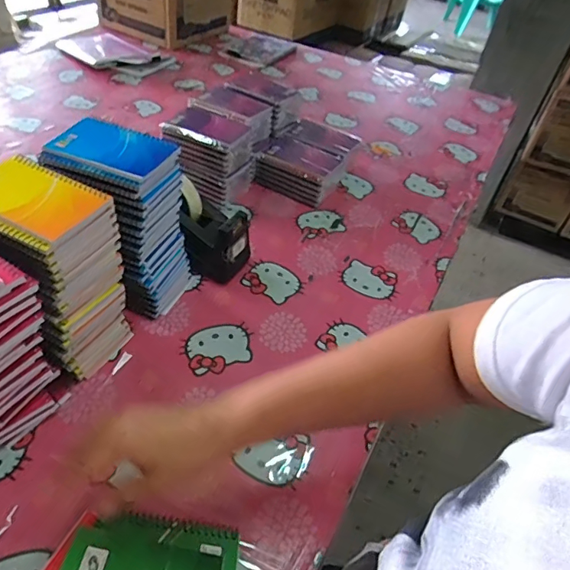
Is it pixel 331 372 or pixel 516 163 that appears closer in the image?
pixel 331 372

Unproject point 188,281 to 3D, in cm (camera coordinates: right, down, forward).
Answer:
(-14.0, -0.6, 66.1)

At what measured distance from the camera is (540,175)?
82.04 inches

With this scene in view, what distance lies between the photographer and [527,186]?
2.13 m

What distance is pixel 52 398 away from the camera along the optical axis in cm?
49.0

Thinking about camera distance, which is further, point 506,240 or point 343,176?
point 506,240

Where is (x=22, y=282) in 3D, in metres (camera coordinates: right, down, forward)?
(-0.228, -0.002, 0.387)

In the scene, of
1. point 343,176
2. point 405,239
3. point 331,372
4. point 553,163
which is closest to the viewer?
point 331,372

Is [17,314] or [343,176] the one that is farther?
[343,176]

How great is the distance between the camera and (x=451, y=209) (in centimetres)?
89.3

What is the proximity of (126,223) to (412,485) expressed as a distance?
3.854 ft

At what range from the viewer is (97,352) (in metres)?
0.54

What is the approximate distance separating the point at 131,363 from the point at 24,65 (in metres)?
1.01

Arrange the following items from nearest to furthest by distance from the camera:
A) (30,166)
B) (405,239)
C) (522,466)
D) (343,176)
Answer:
(522,466), (30,166), (405,239), (343,176)

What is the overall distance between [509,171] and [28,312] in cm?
219.0

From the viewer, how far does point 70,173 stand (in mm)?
491

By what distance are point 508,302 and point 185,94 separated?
0.99 m

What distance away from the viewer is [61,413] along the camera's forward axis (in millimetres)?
506

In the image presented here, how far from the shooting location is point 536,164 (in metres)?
2.06

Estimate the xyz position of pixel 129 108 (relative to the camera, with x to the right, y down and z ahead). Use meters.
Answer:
(-0.356, -0.404, 1.029)

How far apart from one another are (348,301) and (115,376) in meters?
0.34

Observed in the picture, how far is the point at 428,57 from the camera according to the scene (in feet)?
8.17

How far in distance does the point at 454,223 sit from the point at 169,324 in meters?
0.55
